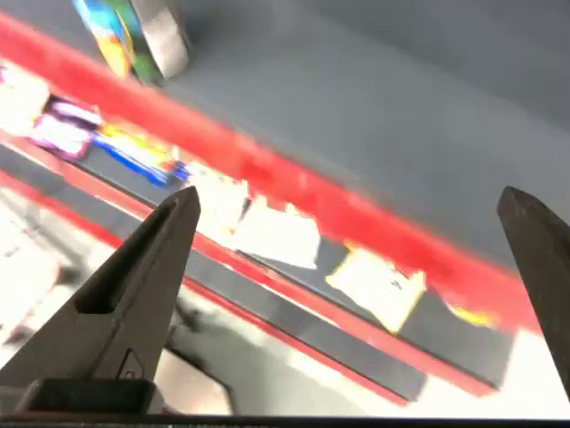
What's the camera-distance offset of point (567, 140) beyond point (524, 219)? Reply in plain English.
by 19.0 centimeters
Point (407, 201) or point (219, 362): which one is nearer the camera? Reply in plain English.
Should be point (407, 201).
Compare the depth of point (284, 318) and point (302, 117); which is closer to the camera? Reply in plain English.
Point (302, 117) is nearer the lens.
